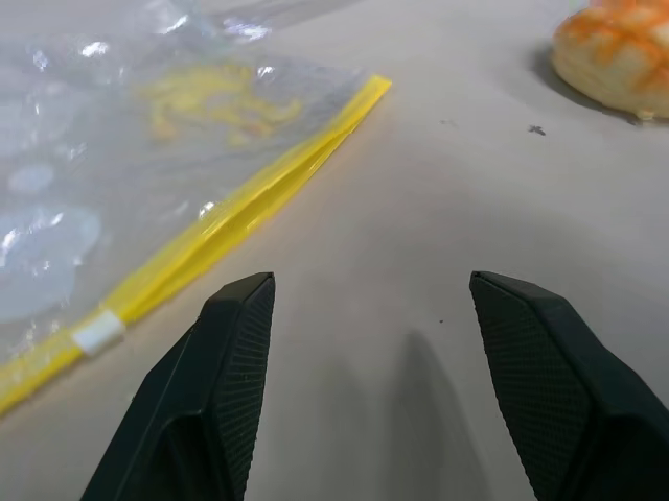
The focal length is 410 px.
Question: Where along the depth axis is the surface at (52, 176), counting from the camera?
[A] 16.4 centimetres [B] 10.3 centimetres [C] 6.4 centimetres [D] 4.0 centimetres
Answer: A

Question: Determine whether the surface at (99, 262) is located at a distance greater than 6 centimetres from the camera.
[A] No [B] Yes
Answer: B

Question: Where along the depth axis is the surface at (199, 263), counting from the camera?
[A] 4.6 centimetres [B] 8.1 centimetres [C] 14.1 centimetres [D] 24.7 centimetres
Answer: C

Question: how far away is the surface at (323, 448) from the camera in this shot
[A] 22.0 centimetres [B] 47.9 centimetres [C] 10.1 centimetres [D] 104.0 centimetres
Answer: C

